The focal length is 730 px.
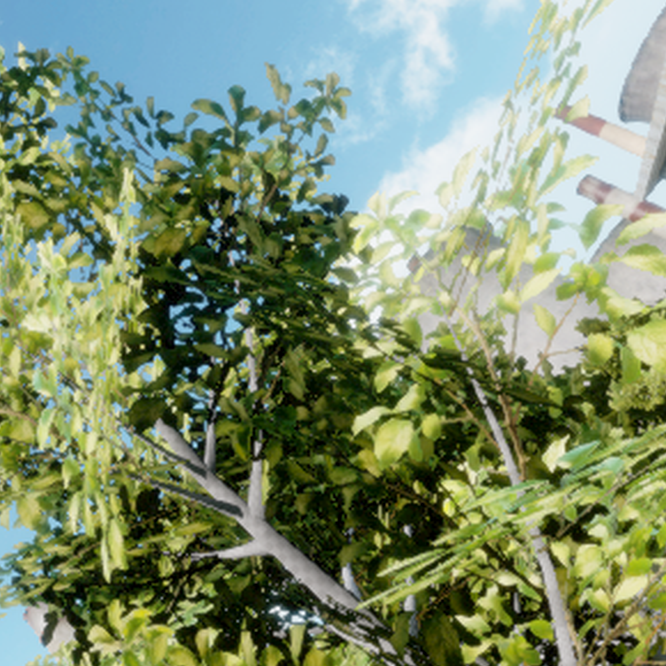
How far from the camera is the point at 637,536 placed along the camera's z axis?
2.95 m

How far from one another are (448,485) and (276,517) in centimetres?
174

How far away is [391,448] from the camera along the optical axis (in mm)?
2803

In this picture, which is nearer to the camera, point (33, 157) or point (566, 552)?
point (566, 552)

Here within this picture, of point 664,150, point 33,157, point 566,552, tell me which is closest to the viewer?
point 566,552

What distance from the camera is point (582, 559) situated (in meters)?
3.23

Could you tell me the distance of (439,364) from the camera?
2093 mm

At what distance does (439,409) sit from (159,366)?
7.24 feet

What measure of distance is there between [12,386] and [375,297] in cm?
209

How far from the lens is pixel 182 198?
13.7 feet

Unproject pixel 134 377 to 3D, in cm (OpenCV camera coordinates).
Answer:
(-113, 26, 396)

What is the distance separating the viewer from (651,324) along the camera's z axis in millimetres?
2519

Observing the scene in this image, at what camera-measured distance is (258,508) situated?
13.5 ft

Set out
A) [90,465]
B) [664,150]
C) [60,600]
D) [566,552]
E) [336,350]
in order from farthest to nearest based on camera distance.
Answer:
[664,150] > [60,600] > [336,350] > [566,552] > [90,465]

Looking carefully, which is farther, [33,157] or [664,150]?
[664,150]

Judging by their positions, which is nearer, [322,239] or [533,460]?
[533,460]

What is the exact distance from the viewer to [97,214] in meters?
5.39

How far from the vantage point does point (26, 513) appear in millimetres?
3750

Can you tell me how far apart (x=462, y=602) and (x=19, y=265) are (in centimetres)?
261

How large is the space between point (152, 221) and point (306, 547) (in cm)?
263

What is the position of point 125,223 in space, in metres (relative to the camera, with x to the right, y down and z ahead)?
(-1.04, -0.52, 3.54)

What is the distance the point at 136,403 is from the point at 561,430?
2.47 metres

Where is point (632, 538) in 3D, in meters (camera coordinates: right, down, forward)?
(1.11, 0.81, 2.97)
